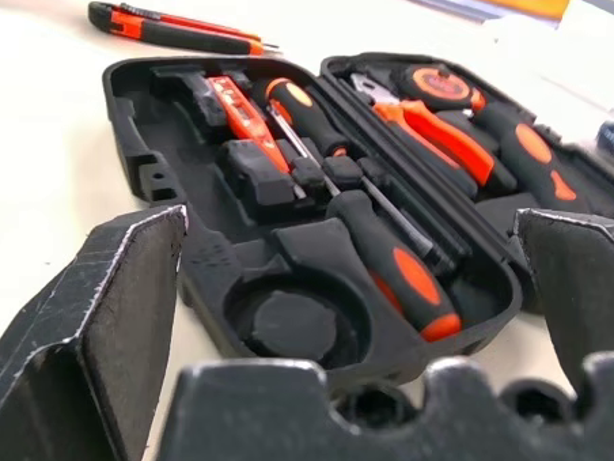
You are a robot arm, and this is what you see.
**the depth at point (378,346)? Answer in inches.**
The camera is 7.9 inches from point (378,346).

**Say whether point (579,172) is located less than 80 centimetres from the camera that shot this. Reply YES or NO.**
YES

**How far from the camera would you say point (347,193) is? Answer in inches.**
Somewhere near 10.5 inches.

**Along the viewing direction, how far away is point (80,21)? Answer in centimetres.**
About 42.0 centimetres.

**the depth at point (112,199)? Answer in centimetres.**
26.0 centimetres from the camera.

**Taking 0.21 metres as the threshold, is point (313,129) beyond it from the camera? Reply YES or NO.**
YES

